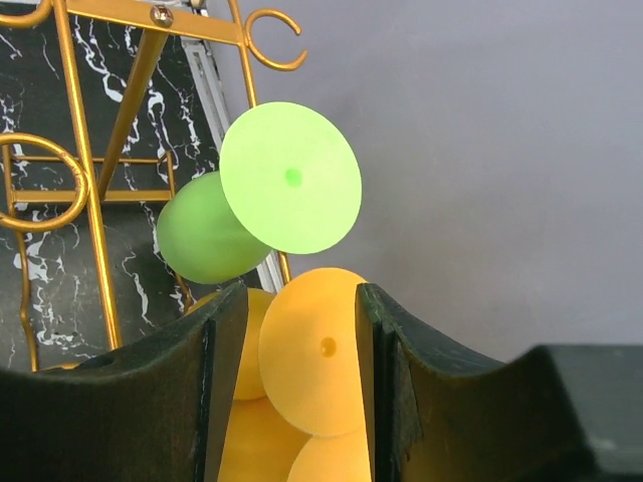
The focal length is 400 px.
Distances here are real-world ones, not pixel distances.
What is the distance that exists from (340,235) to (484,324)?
18.0 centimetres

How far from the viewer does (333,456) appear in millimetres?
174

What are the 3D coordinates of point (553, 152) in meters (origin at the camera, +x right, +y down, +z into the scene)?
(0.141, -0.057, 0.239)

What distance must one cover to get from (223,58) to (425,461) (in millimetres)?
615

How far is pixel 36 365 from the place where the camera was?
15.09 inches

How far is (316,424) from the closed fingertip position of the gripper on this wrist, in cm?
6.5

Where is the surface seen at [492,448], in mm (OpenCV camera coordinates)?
(20, 24, 46)

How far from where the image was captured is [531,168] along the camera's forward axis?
252 millimetres

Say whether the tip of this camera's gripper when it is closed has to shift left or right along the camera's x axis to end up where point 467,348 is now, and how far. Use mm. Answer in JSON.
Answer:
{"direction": "right", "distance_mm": 39}

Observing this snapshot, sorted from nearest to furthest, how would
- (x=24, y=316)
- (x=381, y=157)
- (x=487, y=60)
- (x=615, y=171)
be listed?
(x=615, y=171) → (x=487, y=60) → (x=381, y=157) → (x=24, y=316)

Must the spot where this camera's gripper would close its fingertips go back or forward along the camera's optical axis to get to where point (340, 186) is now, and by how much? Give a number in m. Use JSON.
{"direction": "forward", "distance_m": 0.053}

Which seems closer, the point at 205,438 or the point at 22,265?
the point at 205,438

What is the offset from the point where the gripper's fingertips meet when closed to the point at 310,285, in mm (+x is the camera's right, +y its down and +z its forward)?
(3, 2, 33)

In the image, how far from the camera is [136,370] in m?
0.064

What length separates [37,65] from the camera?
17.15 inches

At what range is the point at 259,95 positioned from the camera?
51.0 cm

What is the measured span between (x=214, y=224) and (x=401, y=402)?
0.623ft

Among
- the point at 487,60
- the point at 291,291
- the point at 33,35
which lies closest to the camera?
the point at 291,291

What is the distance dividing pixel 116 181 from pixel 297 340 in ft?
1.251

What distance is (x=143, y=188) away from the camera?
47.2 cm

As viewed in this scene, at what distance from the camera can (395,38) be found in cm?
31.6

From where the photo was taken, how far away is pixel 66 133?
0.439 m

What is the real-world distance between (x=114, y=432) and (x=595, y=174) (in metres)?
0.259

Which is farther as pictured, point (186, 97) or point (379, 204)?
point (186, 97)

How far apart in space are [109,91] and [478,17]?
0.419m

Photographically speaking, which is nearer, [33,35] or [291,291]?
[291,291]

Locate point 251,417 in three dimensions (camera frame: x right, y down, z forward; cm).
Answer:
(-4.5, 11.0, 25.1)
